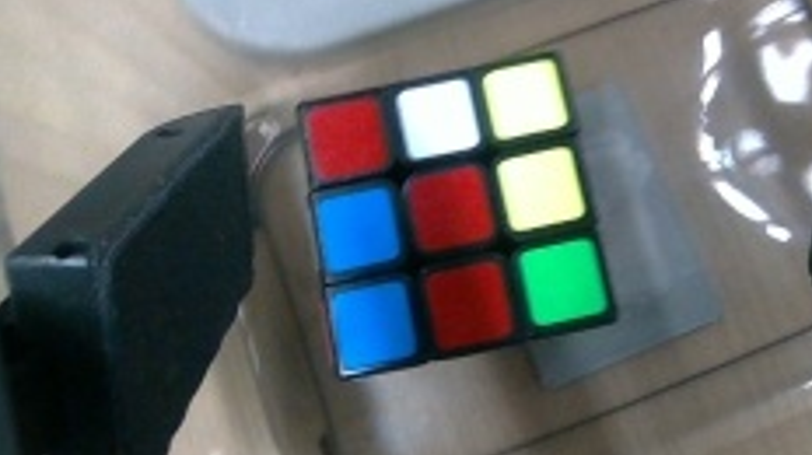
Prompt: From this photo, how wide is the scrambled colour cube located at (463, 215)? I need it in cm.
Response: 5.4 cm

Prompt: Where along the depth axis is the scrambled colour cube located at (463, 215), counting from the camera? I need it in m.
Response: 0.150 m

